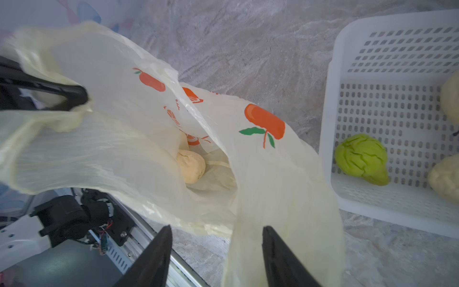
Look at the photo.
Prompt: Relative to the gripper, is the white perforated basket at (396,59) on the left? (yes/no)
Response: no

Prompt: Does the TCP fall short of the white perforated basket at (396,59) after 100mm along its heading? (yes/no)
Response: yes

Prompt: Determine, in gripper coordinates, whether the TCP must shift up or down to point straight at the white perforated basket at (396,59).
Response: up

